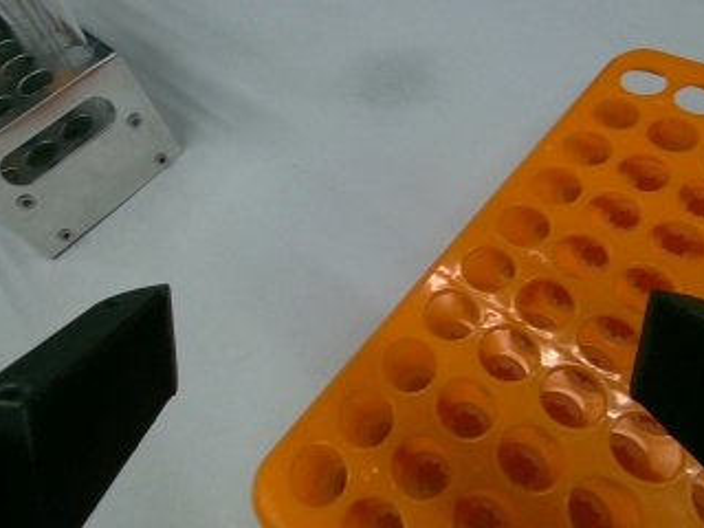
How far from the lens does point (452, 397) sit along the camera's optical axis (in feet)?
0.495

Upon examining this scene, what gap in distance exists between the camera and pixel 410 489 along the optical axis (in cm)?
14.0

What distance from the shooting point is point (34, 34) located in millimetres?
262

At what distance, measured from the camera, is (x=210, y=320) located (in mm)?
237

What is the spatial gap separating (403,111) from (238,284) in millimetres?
140

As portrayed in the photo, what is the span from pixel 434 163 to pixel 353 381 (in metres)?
0.144

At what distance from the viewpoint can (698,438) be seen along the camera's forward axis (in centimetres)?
7.7

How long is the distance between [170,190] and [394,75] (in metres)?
0.155

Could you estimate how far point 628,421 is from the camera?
137 mm

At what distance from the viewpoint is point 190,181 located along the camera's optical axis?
288 millimetres

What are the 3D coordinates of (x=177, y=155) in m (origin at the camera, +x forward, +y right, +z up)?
(0.300, -0.110, 0.068)

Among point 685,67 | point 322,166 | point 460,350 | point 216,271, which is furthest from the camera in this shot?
point 322,166

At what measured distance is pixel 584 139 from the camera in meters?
0.190

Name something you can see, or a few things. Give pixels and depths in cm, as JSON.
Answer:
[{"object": "orange plastic rack", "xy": [590, 331], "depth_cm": 15.2}]

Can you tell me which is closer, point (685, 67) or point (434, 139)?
point (685, 67)

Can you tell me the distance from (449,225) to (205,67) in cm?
22.4

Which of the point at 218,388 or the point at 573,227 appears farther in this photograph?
the point at 218,388

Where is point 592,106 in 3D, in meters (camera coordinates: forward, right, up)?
(0.196, 0.099, 0.065)
